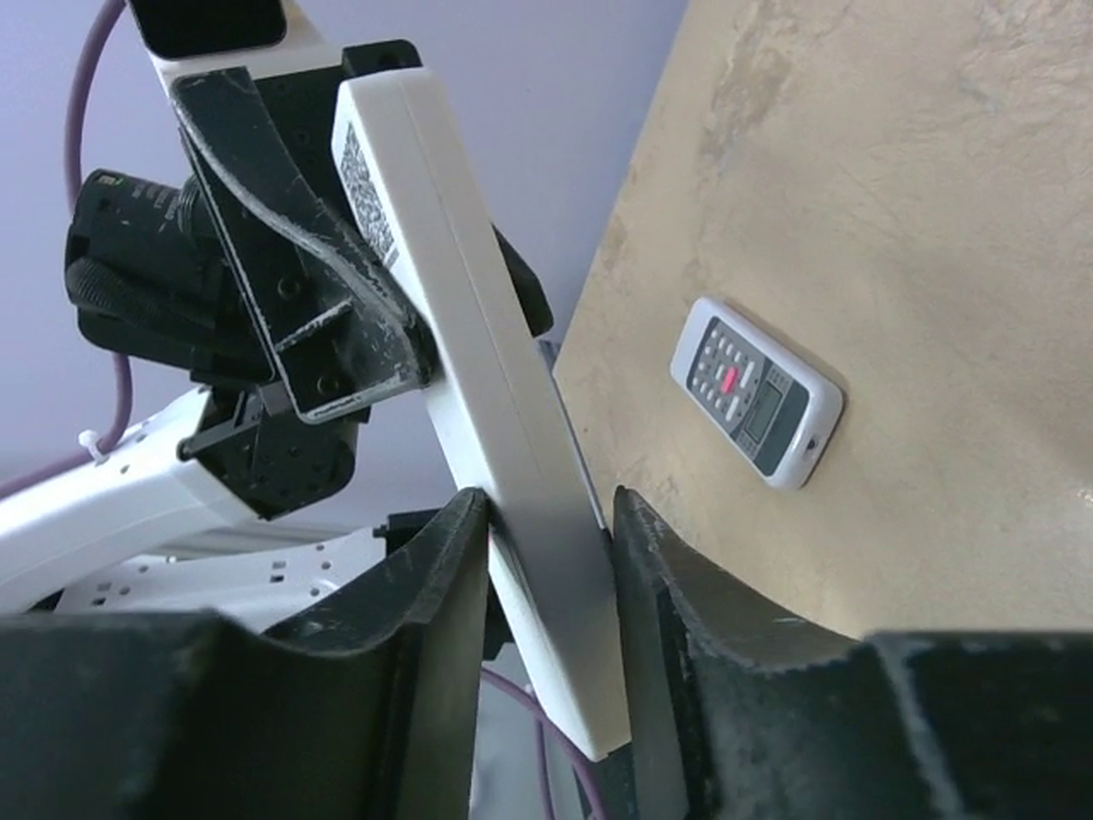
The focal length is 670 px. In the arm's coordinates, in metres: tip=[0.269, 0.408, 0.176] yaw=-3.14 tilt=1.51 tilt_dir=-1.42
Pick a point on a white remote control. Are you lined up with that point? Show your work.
White remote control: at (772, 405)
Spot straight below the gripper: (1054, 581)
Error right in the image ~ -0.082 m
Error up in the image ~ 0.104 m
Image right, in the arm's axes = (cos(yaw), sin(yaw)) = (cos(-3.14), sin(-3.14)) = (-1.000, -0.002)
Image up, in the arm's axes = (-sin(yaw), cos(yaw)) = (0.002, -1.000)
Move = error right * image right + error up * image up = -0.082 * (-1.000, -0.002) + 0.104 * (0.002, -1.000) = (0.082, -0.104) m
Goal = tip + move = (0.269, 0.408) + (0.082, -0.104) = (0.351, 0.304) m
Length of the move = sqrt(0.082**2 + (-0.104)**2) = 0.132 m
Lined up (within 0.02 m)? 0.132 >= 0.02, so no
